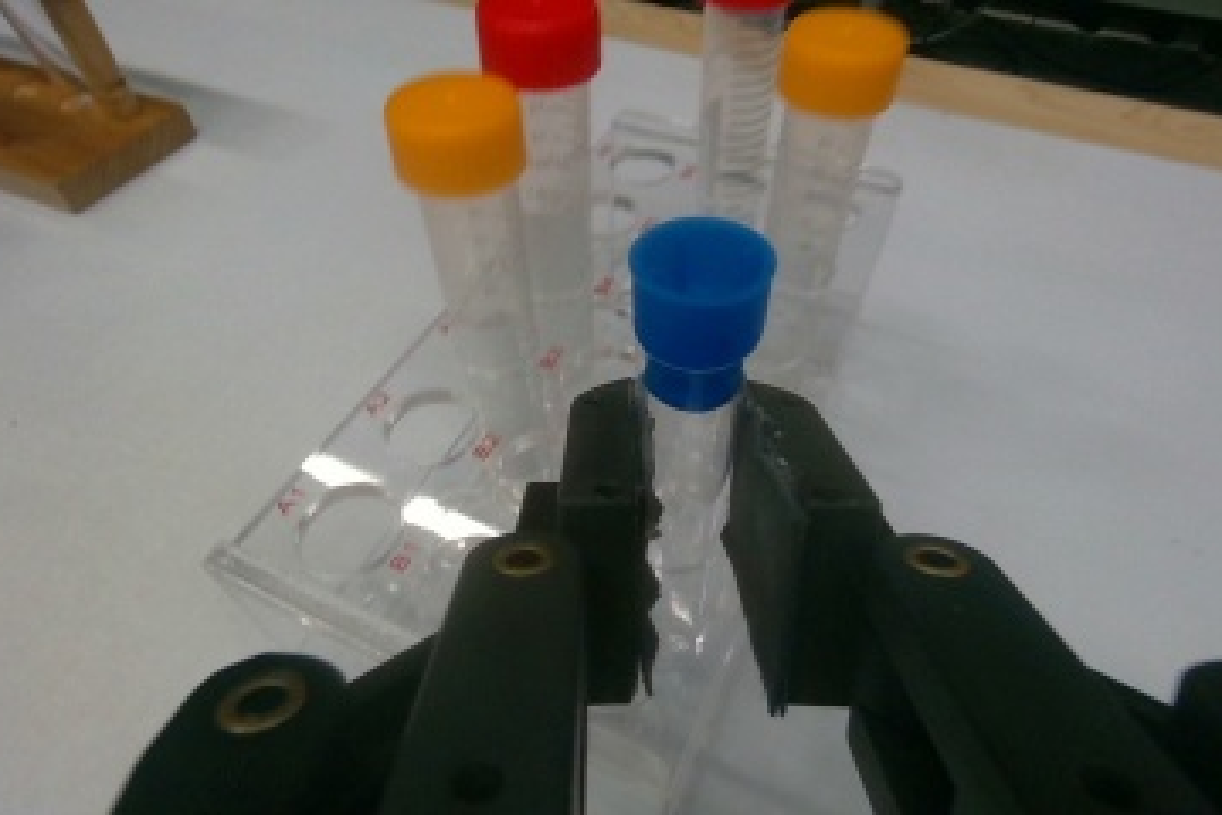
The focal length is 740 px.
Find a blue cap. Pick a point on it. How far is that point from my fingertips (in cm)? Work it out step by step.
Where the fingertips would meet: pixel (671, 463), depth ≈ 11.2 cm
Blue cap: pixel (700, 259), depth ≈ 7.0 cm
Forward = object depth − fingertip depth = 7.0 − 11.2 = -4.2 cm
Right of the fingertips ≈ 0.0 cm
Down from the fingertips ≈ -2.2 cm
Distance = √(forward² + right² + down²) = √((-4.2)² + 0.0² + (-2.2)²) = 4.7 cm
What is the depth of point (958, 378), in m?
0.24
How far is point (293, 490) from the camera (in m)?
0.13
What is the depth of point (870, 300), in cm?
26.0
